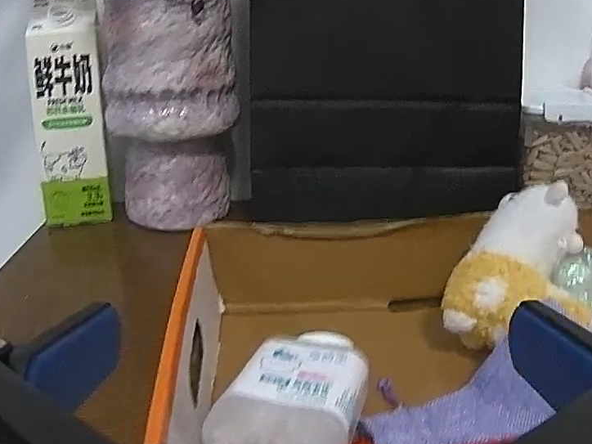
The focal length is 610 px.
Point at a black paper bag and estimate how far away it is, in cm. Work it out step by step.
Position in the image: (387, 51)
Edge pixels: (248, 53), (523, 58)
Size in pixels = √((523 - 248)² + (58 - 53)²) = 275 px
Actual size ≈ 25.3 cm
Distance = focal length × actual size / size in pixels = 610 × 25.3 / 275 = 56.1 cm
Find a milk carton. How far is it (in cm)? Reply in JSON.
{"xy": [68, 116], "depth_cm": 56.8}
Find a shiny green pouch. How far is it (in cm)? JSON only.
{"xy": [587, 275], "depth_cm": 37.2}
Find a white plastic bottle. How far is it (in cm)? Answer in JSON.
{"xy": [293, 394], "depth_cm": 27.6}
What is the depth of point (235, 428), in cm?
25.8
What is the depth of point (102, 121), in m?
0.58
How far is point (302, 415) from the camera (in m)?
0.26
